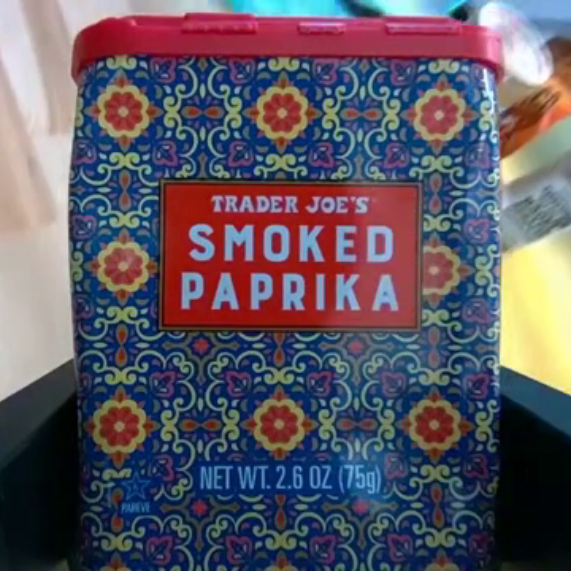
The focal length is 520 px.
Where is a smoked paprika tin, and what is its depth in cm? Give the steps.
Location: (287, 248)
Edge pixels: (73, 291), (498, 293)
Apparent size = sqrt((498 - 73)^2 + (293 - 291)^2) = 425 px
Physical size ≈ 6.1 cm
Depth = focal length * physical size / apparent size = 520 * 6.1 / 425 = 7.5 cm
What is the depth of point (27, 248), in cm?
24.6
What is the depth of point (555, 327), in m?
0.418
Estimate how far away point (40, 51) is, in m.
0.288
